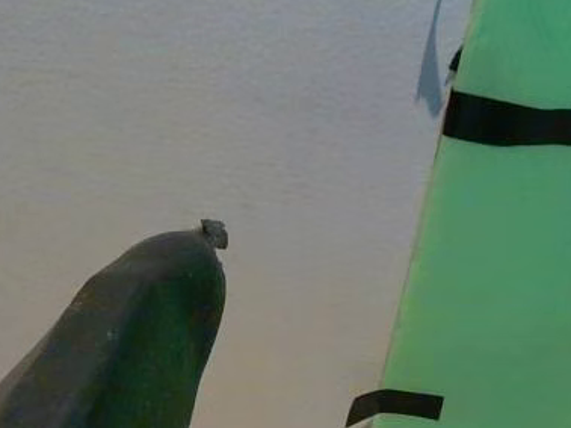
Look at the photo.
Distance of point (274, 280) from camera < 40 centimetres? yes
